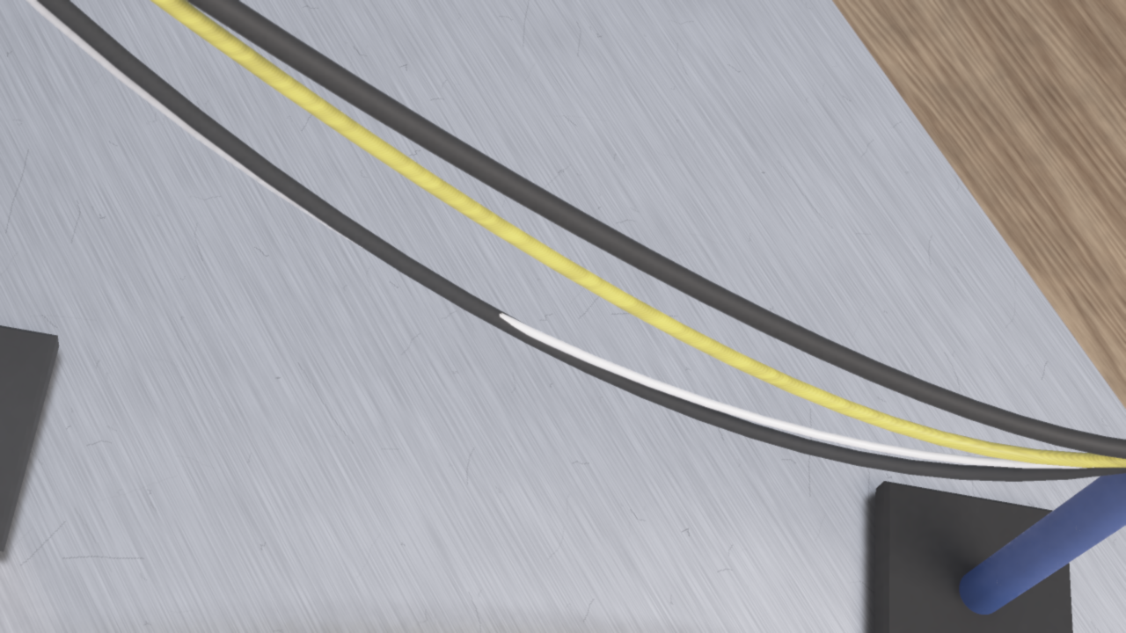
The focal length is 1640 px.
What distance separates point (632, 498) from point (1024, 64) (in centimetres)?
152.2

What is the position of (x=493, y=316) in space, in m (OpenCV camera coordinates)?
(-0.024, 0.000, 0.566)

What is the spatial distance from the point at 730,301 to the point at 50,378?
34.5 cm

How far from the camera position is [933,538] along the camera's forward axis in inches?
30.46

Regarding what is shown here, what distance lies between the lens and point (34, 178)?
77.6 cm

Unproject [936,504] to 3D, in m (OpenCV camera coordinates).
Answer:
(0.178, 0.089, 0.782)

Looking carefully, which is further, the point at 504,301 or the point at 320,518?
the point at 504,301

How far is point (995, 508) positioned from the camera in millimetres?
788

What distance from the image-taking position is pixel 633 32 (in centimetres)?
89.0

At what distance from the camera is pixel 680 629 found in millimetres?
743

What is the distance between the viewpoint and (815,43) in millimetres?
914

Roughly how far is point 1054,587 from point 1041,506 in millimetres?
50

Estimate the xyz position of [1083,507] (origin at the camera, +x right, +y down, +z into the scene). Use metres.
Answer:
(0.209, 0.077, 0.660)

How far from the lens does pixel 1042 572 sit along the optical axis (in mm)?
707

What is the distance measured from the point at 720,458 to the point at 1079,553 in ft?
0.577

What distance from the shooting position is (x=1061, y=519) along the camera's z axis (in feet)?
2.220

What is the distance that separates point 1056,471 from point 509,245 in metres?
0.297

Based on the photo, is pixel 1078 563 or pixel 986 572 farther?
pixel 1078 563

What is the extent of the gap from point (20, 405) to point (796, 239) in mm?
391

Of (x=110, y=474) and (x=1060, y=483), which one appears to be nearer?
(x=110, y=474)

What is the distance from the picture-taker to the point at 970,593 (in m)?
0.754
